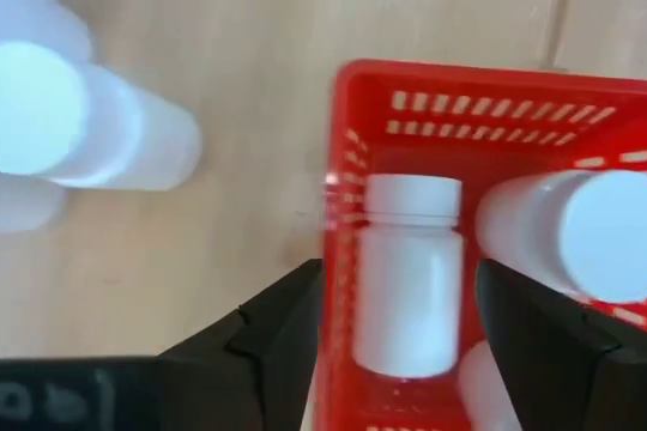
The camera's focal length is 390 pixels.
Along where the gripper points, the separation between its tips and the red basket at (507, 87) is 0.025 meters.
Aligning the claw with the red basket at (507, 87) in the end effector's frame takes 0.029 meters right and 0.050 meters up.
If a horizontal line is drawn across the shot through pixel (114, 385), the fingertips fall above it.
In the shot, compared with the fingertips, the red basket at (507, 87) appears higher.
